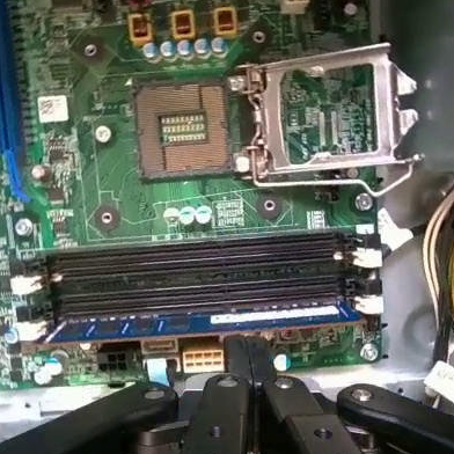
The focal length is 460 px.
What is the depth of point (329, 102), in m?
0.20
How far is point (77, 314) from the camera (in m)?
0.21
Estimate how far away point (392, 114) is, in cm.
18.0
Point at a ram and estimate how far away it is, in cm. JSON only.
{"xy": [206, 320], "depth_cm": 19.8}
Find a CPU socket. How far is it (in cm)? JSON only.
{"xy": [180, 129], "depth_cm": 20.5}
